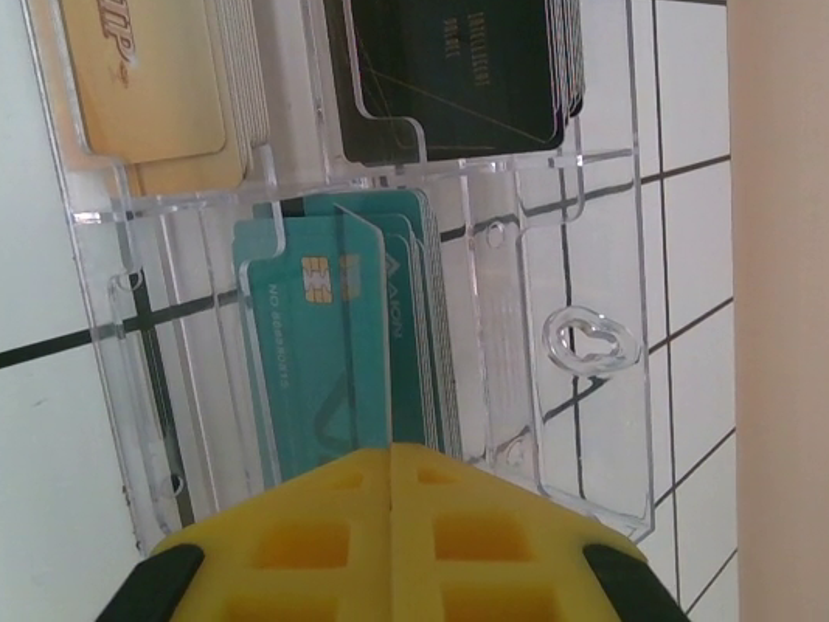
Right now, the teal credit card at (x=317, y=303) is six centimetres from the gripper tips.
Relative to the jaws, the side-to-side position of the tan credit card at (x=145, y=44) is five centimetres left.
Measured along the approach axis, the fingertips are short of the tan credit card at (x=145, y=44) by seven centimetres.
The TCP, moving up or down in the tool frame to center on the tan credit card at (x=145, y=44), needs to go five centimetres up.
